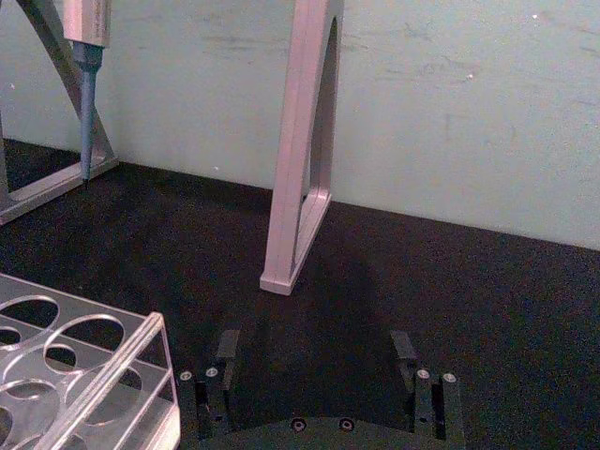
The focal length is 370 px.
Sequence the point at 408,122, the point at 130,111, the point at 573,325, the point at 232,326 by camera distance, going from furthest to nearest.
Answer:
the point at 130,111 > the point at 408,122 > the point at 573,325 > the point at 232,326

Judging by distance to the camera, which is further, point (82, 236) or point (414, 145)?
point (414, 145)

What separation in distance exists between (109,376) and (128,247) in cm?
21.1

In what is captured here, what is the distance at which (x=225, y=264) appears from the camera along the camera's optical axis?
32.0cm

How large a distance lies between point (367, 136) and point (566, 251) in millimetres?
234

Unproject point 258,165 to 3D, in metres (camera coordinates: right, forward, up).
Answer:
(-0.048, 0.449, 0.073)

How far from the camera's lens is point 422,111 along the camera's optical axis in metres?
0.368

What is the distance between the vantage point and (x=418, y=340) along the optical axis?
262mm

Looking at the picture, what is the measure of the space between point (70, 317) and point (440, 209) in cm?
36.2

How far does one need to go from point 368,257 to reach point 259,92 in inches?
8.49

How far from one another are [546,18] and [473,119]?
0.310 feet

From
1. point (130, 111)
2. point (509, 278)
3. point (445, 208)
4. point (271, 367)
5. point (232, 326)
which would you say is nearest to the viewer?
point (271, 367)

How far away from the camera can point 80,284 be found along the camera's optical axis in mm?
287

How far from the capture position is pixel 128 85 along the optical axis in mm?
439

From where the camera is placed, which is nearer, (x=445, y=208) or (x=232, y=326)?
(x=232, y=326)

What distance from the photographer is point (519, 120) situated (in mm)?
348

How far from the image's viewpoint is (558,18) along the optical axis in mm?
306

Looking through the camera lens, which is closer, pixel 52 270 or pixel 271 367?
pixel 271 367

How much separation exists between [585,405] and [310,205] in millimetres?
265

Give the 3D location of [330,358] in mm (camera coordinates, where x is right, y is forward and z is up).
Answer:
(22, 245, -89)

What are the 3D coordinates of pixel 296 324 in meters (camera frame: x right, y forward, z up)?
(-0.001, 0.268, -0.072)

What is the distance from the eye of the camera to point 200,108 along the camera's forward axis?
0.431 meters

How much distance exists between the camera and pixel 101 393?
5.27 inches
